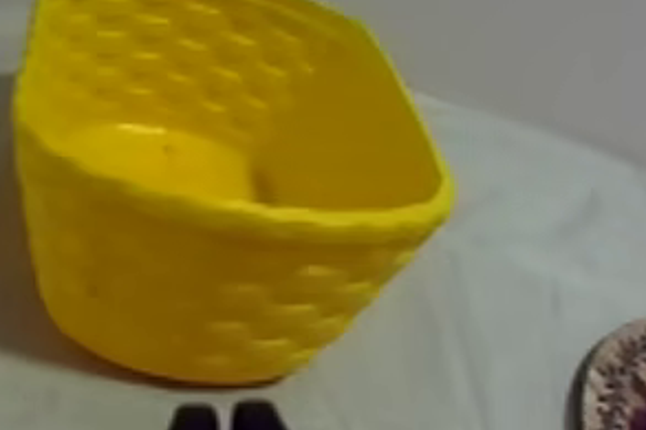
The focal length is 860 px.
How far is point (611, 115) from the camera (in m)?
0.71
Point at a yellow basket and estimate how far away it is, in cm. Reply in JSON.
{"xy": [245, 166], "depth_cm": 53.2}
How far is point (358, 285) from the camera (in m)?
0.35
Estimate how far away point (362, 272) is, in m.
0.34
